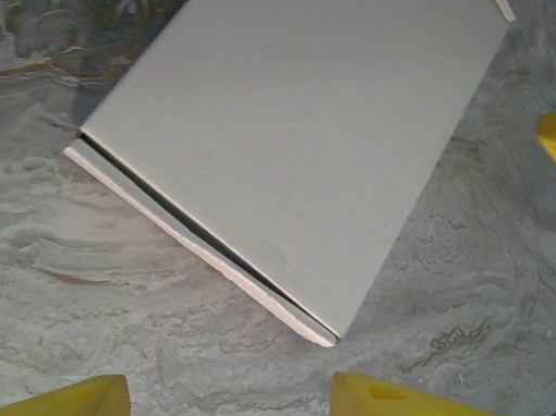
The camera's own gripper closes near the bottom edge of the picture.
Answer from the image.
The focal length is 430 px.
fingers to the box located at column 304, row 126 how far
=> 110 millimetres
